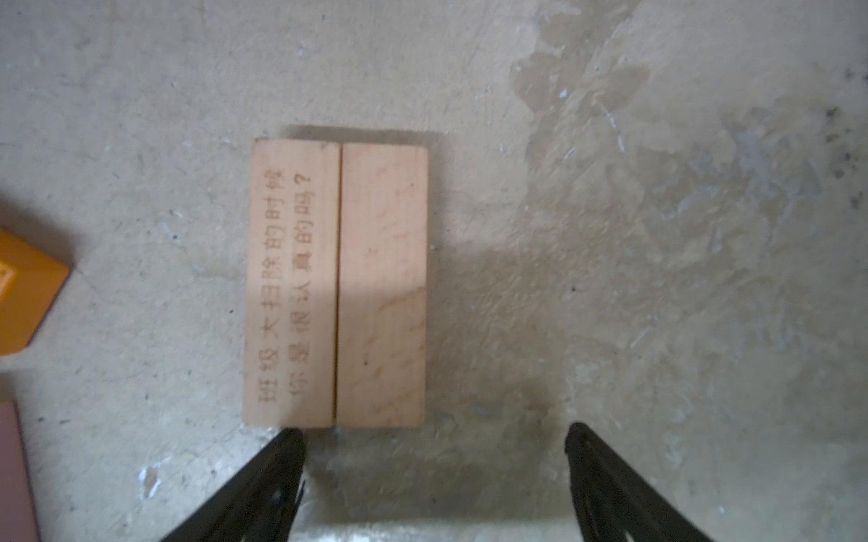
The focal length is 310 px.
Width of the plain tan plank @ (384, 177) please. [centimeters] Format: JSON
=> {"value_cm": 2.4}
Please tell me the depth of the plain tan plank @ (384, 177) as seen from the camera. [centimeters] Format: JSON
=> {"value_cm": 8.8}
